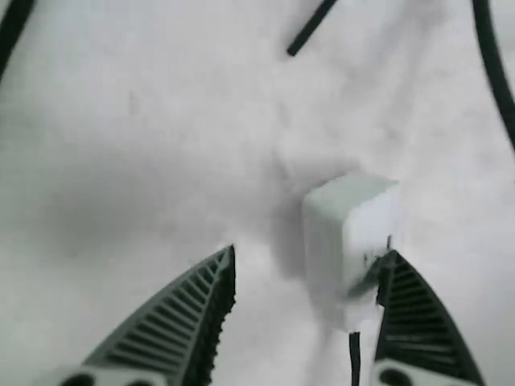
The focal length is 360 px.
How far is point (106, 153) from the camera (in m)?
0.114
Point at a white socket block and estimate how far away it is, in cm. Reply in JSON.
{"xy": [349, 213], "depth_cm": 10.6}
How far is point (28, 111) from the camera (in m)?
0.107
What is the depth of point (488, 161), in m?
0.115
